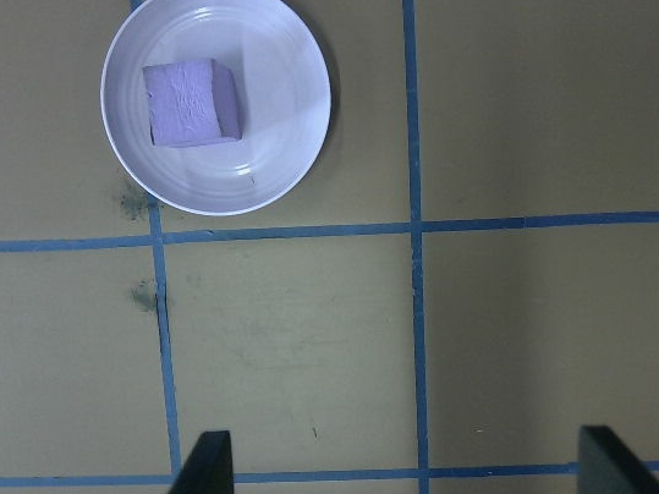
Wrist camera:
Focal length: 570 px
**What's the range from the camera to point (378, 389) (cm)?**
53.9cm

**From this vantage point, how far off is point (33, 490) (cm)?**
58.4cm

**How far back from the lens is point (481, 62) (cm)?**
48.9cm

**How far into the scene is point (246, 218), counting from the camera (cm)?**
52.7cm

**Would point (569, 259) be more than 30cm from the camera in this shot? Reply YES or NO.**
YES

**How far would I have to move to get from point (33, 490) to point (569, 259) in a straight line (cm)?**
56.9cm

